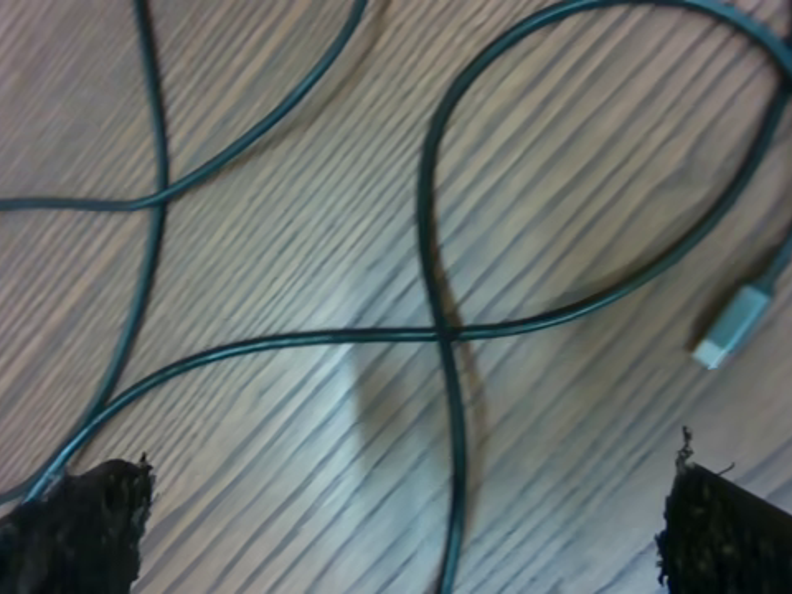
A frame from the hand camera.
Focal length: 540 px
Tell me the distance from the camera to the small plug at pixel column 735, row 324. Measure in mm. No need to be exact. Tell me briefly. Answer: Maybe 164 mm.
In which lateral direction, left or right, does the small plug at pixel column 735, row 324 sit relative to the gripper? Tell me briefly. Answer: Confirmed: right.
